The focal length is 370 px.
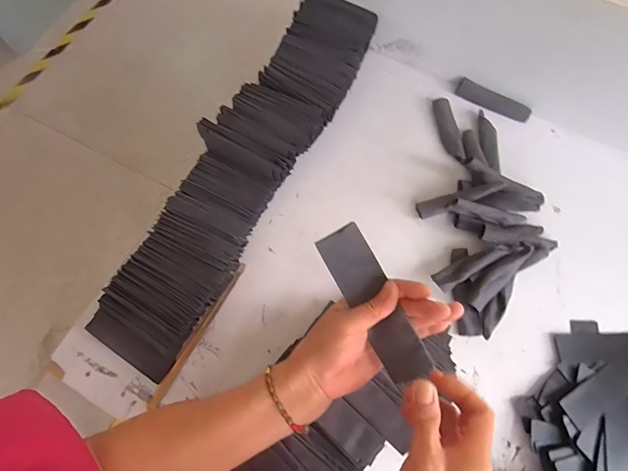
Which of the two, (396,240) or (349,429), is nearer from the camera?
(349,429)

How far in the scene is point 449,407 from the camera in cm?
35.2

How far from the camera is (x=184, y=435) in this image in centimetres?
33.6

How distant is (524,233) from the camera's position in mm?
664

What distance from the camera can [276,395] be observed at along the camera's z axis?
33.5 cm

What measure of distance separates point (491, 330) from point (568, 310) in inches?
5.74

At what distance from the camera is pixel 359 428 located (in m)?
0.500

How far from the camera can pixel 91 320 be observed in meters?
0.627

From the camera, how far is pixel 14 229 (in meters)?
1.496

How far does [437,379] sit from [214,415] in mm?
207

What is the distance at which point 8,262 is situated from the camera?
58.76 inches

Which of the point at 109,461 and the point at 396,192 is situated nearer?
the point at 109,461

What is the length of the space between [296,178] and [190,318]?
1.069 ft

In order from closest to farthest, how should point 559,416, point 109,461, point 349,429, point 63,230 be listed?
1. point 109,461
2. point 349,429
3. point 559,416
4. point 63,230

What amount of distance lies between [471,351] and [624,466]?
247mm

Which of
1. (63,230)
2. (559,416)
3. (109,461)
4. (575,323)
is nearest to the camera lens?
(109,461)

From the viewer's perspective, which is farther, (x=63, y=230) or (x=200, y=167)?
(x=63, y=230)

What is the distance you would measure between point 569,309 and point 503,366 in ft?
0.506

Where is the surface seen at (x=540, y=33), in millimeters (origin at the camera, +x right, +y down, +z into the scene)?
(505, -450, 831)

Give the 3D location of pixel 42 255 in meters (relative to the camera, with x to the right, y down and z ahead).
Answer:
(-1.065, 0.079, 1.465)

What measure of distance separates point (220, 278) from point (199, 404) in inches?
11.47

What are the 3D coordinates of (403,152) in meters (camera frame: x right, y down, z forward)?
(0.182, -0.168, 0.757)

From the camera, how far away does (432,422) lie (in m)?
0.297
